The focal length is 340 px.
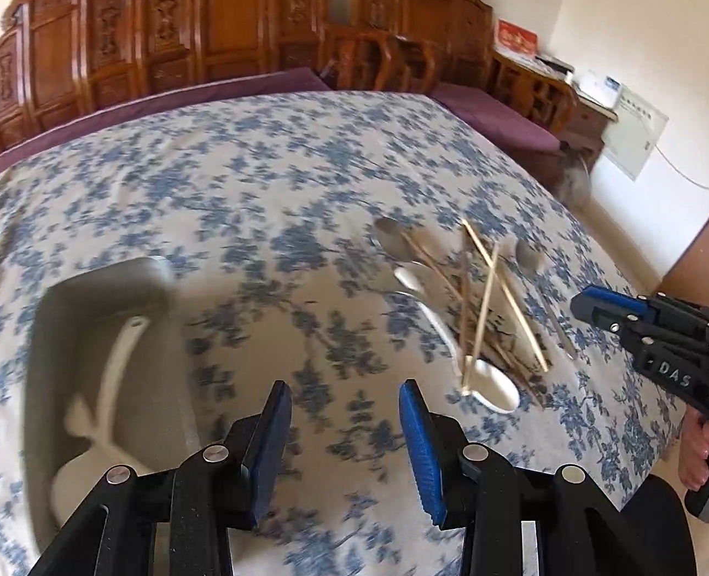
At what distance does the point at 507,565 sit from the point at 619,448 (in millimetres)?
288

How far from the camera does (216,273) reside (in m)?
0.28

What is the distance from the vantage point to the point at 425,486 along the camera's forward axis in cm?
7.9

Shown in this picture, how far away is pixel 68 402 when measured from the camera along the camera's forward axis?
172mm

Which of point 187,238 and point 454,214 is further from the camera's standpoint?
point 454,214

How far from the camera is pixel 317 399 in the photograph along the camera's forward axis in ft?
0.71

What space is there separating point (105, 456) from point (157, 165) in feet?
1.23

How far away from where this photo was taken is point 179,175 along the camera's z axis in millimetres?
367

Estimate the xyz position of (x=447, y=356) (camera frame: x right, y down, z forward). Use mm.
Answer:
(73, 53, 253)

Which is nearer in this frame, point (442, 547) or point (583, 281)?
point (442, 547)

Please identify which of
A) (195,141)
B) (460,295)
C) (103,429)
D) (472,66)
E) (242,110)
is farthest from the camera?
(472,66)

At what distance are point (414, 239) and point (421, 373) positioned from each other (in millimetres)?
148

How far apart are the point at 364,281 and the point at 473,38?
1566 millimetres

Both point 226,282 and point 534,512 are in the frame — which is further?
point 226,282

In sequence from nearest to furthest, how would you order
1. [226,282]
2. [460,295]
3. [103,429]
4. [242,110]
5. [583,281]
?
[103,429] < [226,282] < [460,295] < [583,281] < [242,110]

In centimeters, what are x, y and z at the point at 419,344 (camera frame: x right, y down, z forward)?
(5.1, 4.4, 25.7)

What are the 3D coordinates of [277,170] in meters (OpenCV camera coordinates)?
(-0.093, -0.144, 0.389)

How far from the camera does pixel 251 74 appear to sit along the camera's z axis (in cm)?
102.4

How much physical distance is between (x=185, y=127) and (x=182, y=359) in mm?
428

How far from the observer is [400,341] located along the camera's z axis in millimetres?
257

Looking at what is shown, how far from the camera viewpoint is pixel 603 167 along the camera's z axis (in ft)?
4.47

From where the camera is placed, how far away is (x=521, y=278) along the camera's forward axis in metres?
0.33

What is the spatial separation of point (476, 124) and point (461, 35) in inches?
28.56
